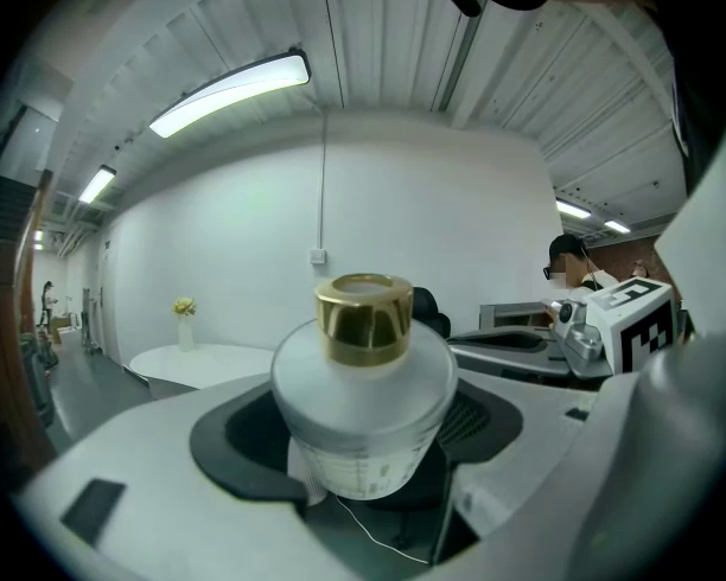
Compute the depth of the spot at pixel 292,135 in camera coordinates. Estimated at 1.122 meters.
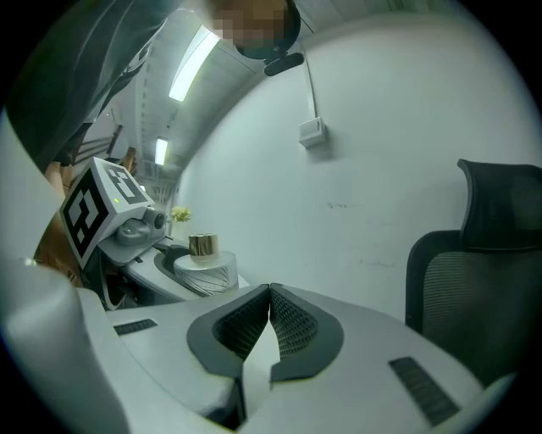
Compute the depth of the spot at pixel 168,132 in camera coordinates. Estimated at 1.794 meters.
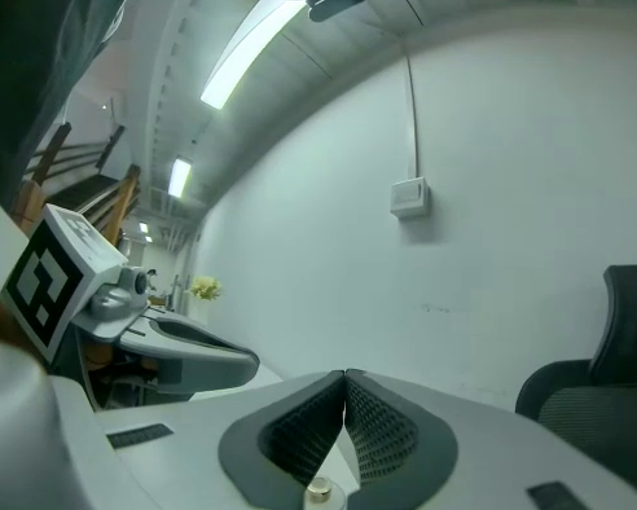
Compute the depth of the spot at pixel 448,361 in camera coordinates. Estimated at 0.306 meters.
